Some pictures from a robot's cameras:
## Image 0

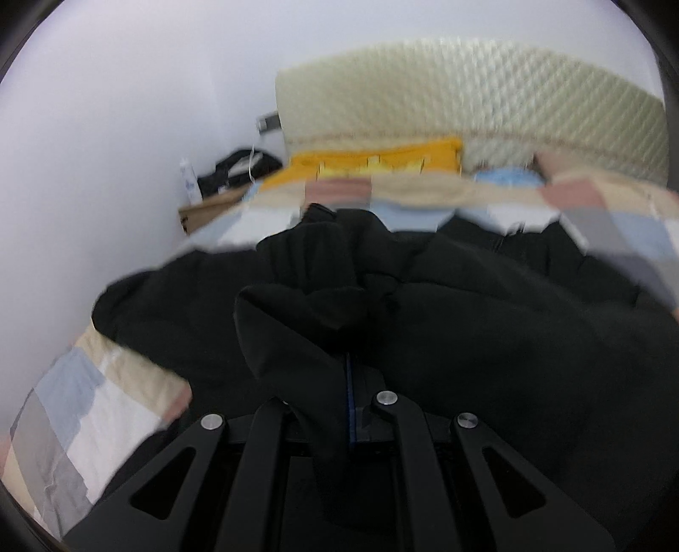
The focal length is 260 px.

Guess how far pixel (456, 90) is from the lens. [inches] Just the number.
24.6
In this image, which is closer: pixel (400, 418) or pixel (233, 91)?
pixel (400, 418)
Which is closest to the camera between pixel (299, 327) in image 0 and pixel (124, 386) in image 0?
pixel (299, 327) in image 0
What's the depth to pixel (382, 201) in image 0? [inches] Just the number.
22.1
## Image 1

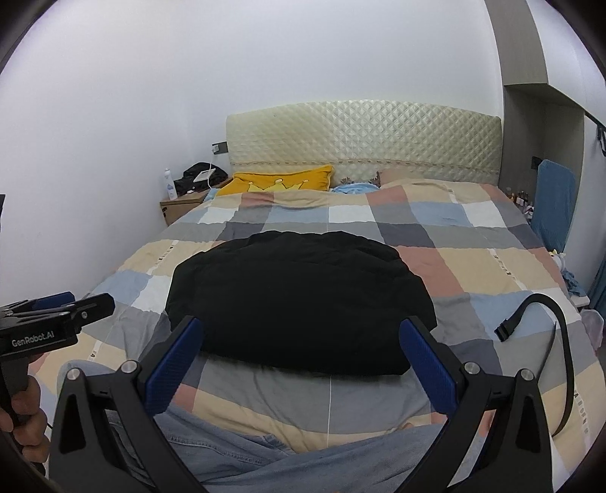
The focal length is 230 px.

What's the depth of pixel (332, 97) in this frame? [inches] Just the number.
45.4
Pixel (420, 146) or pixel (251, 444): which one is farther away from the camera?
pixel (420, 146)
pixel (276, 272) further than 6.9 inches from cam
Yes
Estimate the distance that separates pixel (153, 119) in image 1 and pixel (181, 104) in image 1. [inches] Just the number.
12.5
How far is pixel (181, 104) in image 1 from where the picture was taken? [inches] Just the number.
55.2
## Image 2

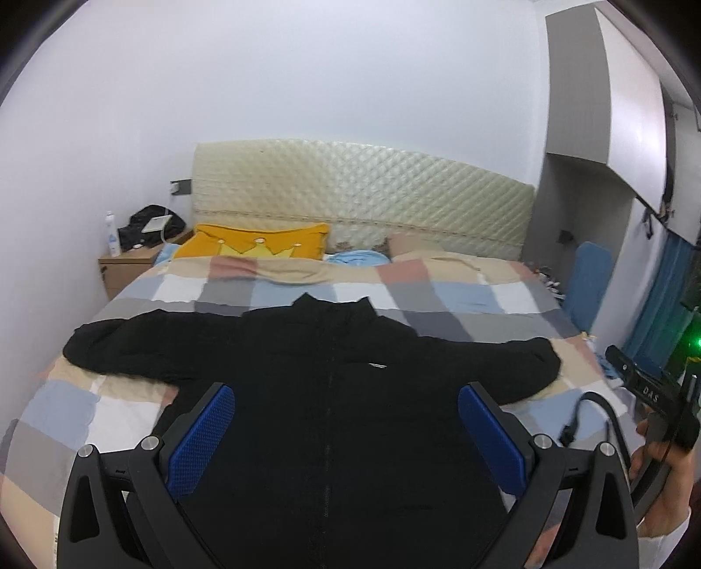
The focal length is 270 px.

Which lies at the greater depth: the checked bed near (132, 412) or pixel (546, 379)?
pixel (546, 379)
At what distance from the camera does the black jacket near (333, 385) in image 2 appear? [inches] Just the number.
19.6
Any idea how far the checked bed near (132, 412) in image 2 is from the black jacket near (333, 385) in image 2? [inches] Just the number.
16.5
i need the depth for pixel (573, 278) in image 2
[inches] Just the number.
33.9
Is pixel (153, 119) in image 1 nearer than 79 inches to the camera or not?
Yes
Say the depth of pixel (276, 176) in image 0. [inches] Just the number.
31.4
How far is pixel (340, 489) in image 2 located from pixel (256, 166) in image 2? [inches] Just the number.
48.0
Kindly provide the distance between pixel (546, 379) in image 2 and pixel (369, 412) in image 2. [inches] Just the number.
19.6
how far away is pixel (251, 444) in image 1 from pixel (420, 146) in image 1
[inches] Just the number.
54.9
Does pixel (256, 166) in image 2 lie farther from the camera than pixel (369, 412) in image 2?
Yes
